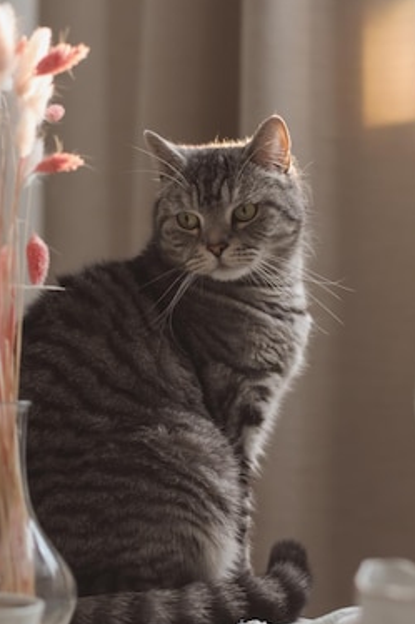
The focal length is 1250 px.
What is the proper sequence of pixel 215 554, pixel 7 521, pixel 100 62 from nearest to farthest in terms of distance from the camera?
pixel 7 521
pixel 215 554
pixel 100 62

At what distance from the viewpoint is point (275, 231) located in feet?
5.42

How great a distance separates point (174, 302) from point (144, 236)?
537 mm

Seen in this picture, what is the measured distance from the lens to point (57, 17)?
221cm

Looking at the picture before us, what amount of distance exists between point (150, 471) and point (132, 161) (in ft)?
2.87

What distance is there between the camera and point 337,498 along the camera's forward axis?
6.30ft

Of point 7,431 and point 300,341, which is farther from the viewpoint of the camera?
point 300,341

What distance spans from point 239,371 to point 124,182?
70 cm

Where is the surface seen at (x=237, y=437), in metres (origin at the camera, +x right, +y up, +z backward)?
(0.04, -0.16, -1.58)

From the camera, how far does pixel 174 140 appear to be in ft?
6.94

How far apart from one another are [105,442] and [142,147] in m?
0.81

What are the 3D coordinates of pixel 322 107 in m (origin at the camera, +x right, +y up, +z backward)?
(0.18, 0.32, -1.94)

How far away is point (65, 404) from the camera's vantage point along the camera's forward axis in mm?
1483

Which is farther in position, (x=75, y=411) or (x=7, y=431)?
(x=75, y=411)

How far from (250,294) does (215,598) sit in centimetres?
45

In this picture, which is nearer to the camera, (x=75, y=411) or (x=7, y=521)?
(x=7, y=521)

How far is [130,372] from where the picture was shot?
5.03ft

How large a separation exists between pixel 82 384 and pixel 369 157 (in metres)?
0.65

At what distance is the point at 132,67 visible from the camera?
7.24 ft

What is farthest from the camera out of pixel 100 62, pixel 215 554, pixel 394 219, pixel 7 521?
pixel 100 62

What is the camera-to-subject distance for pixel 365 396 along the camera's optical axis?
1.90 m

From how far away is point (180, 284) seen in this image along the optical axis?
5.40 feet

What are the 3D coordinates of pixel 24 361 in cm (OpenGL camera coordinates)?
(-22, -6, -152)
